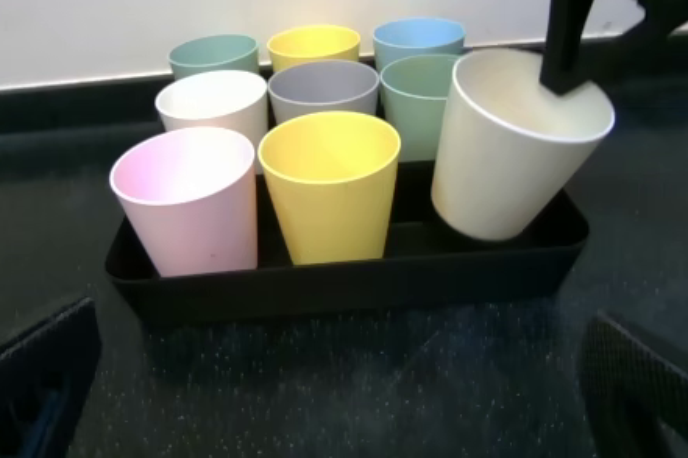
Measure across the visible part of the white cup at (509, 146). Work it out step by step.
Actual size ≈ 6.7 cm
Opposite edges: (441, 133), (583, 161)
Apparent size = √((583 − 441)² + (161 − 133)²) = 145 px
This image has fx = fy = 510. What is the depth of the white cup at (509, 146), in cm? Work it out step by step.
Depth = focal length × actual size / apparent size = 510 × 6.7 / 145 = 23.6 cm
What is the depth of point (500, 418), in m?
0.226
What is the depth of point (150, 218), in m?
0.245
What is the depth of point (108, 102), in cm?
50.3
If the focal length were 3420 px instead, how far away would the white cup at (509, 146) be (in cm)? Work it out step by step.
Depth = focal length × actual size / apparent size = 3420 × 6.7 / 145 = 158.0 cm
